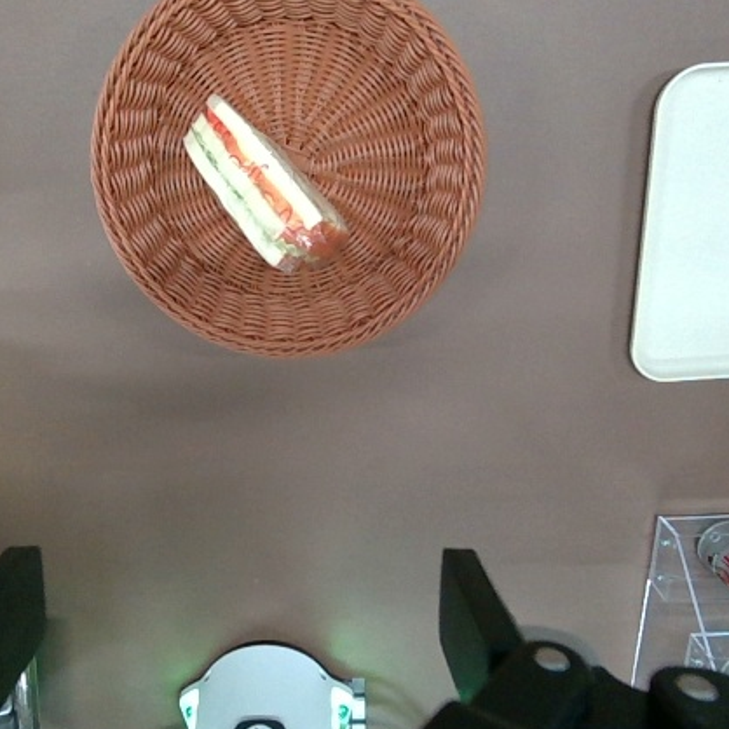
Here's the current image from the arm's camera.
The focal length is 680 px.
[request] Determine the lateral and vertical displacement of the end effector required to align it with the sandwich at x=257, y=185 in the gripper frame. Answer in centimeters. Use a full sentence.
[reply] It's 1.4 centimeters left and 10.8 centimeters up in the gripper's frame.
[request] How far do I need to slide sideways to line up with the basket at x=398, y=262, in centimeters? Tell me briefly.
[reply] Close to 9.7 centimeters right.
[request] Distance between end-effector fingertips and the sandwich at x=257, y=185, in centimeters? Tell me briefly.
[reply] Roughly 34.1 centimeters.
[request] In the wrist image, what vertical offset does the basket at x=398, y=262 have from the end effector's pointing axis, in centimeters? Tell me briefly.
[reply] You need 5.1 centimeters up.
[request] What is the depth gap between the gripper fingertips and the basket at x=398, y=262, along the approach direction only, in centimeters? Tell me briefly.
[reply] 40.4 centimeters in the pointing direction.
